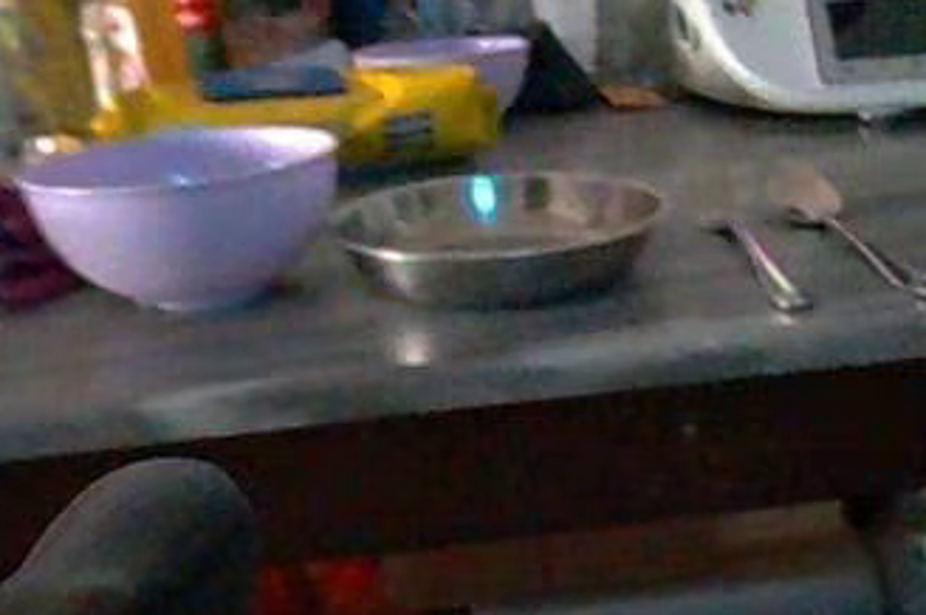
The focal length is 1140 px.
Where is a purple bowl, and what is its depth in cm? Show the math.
Pixel: (182, 221)
Edge pixels: (38, 218), (326, 218)
Size in the image = 326 − 38 = 288 px
Real size ≈ 11.9 cm
Distance from the camera = focal length × real size / size in the image = 1140 × 11.9 / 288 = 47.1 cm
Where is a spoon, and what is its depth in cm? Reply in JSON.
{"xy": [814, 201], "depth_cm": 58.1}
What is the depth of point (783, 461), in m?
0.48
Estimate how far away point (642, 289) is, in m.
0.50
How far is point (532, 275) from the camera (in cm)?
46.6
